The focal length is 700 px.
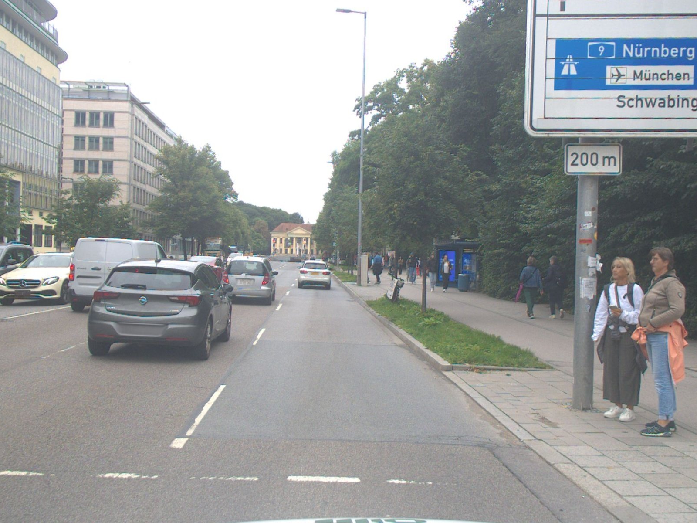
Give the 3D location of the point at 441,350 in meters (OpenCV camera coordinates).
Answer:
(1.57, 1.44, 12.01)

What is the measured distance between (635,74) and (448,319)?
10.8 meters

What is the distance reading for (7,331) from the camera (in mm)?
12869

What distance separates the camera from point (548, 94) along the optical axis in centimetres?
764

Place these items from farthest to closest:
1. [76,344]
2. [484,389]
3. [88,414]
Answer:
[76,344] > [484,389] > [88,414]

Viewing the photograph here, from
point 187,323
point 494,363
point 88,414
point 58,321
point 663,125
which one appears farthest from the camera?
point 58,321

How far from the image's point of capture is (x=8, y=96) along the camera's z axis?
56.9 metres

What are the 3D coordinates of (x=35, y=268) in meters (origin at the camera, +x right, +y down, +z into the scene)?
(-9.20, 0.19, 20.49)

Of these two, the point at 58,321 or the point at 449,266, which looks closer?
the point at 58,321

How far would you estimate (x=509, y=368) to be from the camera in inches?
412

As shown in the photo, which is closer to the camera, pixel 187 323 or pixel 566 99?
pixel 566 99

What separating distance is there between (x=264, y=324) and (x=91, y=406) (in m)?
9.55

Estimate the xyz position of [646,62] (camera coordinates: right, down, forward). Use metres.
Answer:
(3.18, -2.02, 7.55)

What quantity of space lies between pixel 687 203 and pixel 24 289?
17.0 m

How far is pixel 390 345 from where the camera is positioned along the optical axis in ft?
44.8

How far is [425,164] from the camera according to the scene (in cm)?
1840

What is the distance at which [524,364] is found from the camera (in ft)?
35.1

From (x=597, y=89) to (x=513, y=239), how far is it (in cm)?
2037

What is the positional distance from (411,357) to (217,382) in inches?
162

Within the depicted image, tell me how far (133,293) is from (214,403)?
9.07ft

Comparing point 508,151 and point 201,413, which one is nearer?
point 201,413

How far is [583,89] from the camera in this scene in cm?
762

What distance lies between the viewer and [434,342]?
12787 mm
